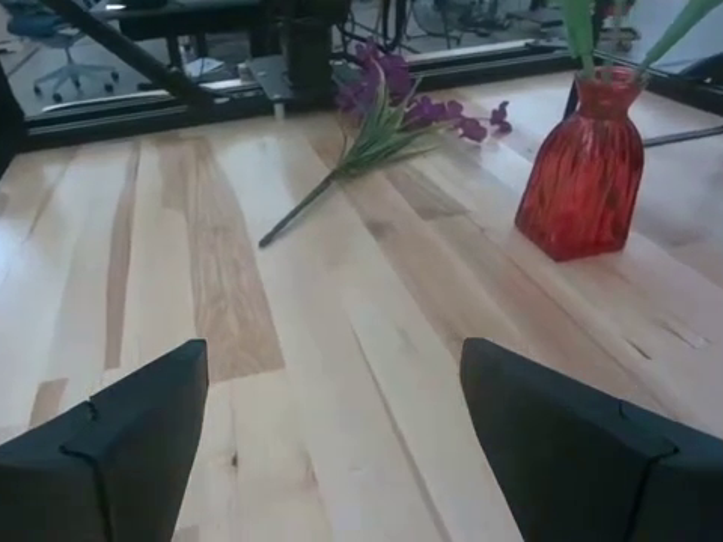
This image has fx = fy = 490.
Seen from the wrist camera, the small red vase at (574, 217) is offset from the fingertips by 169 millimetres to the right.
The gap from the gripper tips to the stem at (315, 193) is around 309 millimetres.
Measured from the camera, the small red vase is 307 millimetres away.
